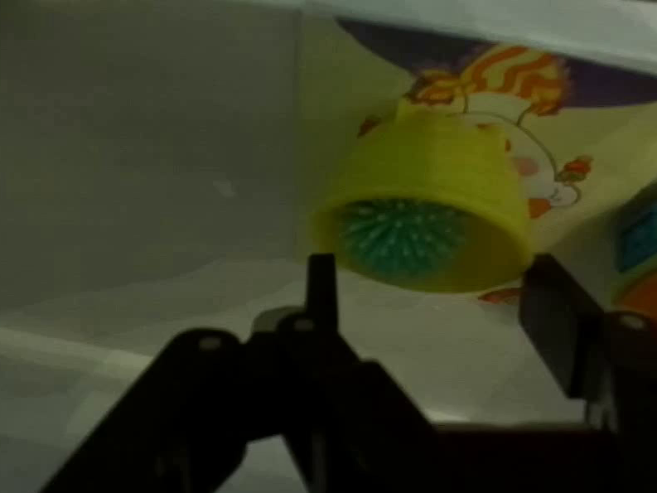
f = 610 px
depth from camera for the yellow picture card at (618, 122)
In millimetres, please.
153 mm

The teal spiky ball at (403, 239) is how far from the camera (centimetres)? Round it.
17 cm

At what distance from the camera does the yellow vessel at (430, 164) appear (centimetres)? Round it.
15 cm

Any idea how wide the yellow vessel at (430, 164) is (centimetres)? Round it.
5 cm

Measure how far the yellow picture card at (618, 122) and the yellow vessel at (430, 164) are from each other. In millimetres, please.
49 mm

